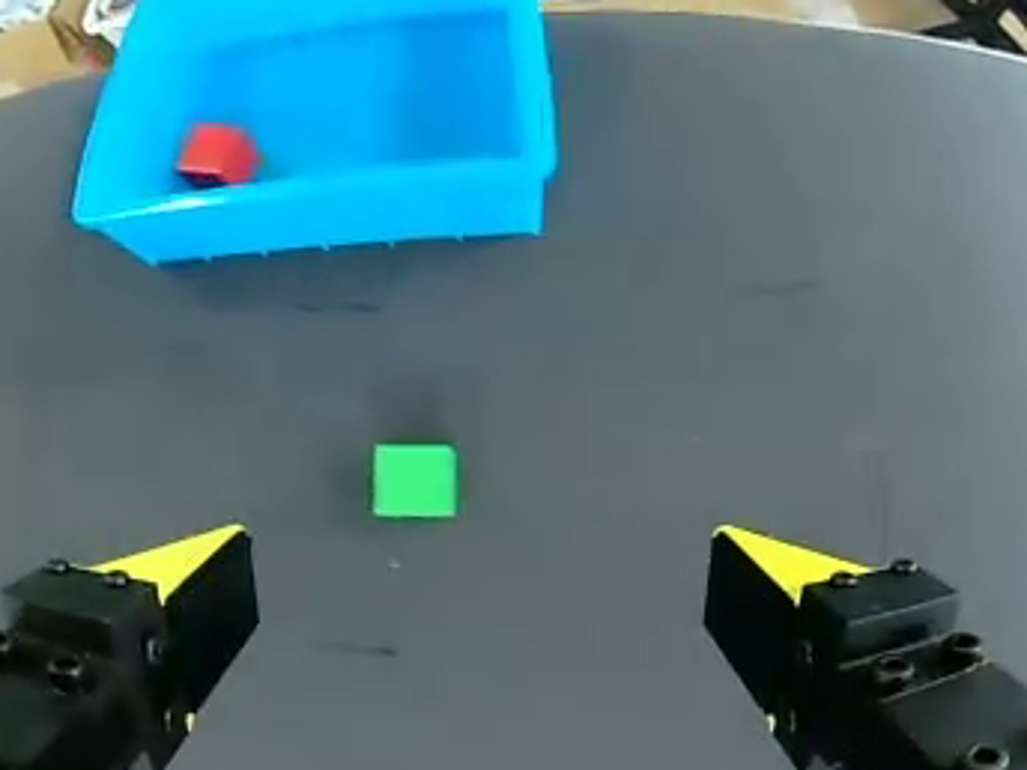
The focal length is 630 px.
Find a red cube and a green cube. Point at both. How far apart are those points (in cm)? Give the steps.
Red cube: at (213, 153), depth ~ 29.3 cm
Green cube: at (413, 481), depth ~ 24.3 cm
Gap in the image plane ~ 18.8 cm
Depth gap = 29.3 - 24.3 = 5.0 cm
Total distance = sqrt(gap in the image plane**2 + depth gap**2) = sqrt(18.8**2 + 5.0**2) = 19.5 cm
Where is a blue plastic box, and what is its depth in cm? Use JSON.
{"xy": [335, 210], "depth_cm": 26.5}
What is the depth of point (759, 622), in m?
0.085
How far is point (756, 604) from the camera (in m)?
0.086
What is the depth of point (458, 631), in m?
0.251
